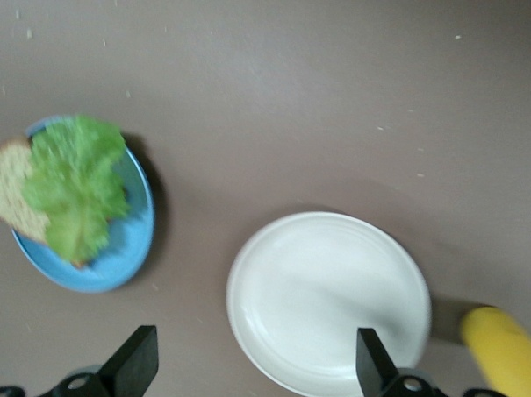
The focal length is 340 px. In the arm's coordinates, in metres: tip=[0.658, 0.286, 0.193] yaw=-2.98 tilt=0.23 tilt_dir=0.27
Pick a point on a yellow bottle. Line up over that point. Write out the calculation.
Yellow bottle: at (513, 359)
Spot straight below the gripper: (310, 246)
Error right in the picture ≈ 0.162 m
Error up in the picture ≈ -0.068 m
Picture right, in the arm's axes = (cos(yaw), sin(yaw)) = (cos(-2.98), sin(-2.98)) = (-0.987, -0.161)
Picture up, in the arm's axes = (-sin(yaw), cos(yaw)) = (0.161, -0.987)
Move = error right × picture right + error up × picture up = 0.162 × (-0.987, -0.161) + (-0.068) × (0.161, -0.987) = (-0.171, 0.041) m
Target = tip + move = (0.658, 0.286) + (-0.171, 0.041) = (0.487, 0.327) m
Length of the move = √((-0.171)² + 0.041²) = 0.176 m
Lined up already (within 0.02 m)? 0.176 ≥ 0.02, so no
